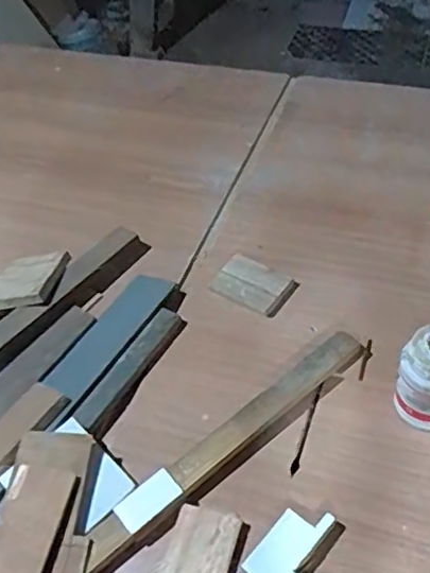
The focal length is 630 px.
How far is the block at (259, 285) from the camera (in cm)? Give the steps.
Edge pixels: (220, 269), (287, 301)
Actual size: about 11.2 cm
Size in the image = sqrt((287 - 220)^2 + (301 - 269)^2) = 74 px
Depth = focal length * actual size / size in the image = 630 * 11.2 / 74 = 95.4 cm
